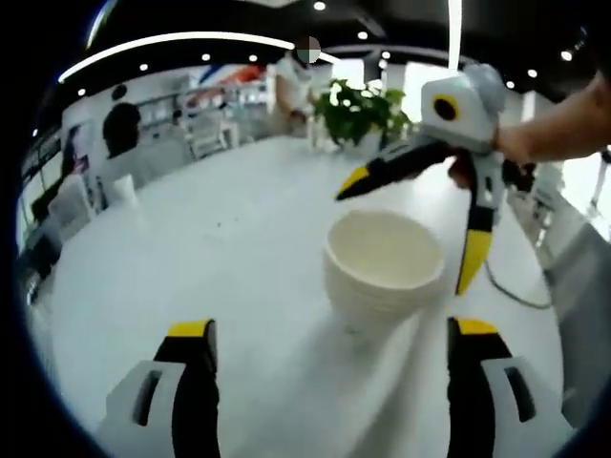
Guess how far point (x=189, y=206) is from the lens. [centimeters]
38.2 centimeters
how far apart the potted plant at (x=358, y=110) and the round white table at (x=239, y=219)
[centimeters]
50.3 centimeters
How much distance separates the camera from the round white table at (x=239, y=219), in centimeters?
33.7 centimeters
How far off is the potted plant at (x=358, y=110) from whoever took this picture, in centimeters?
55.6 centimeters
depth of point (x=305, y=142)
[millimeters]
929 millimeters
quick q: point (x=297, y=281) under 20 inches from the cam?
Yes
